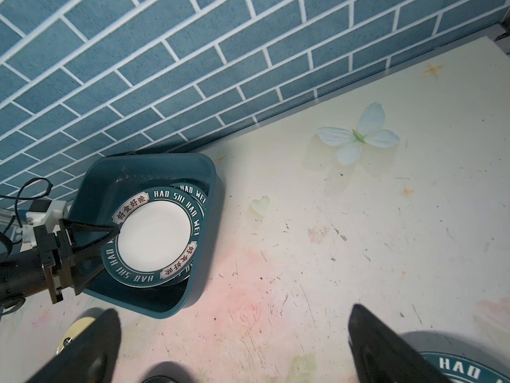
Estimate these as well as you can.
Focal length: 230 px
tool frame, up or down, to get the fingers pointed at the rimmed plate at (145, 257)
Down
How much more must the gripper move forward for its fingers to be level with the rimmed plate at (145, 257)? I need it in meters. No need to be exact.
About 0.25 meters
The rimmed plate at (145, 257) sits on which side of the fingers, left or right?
Left
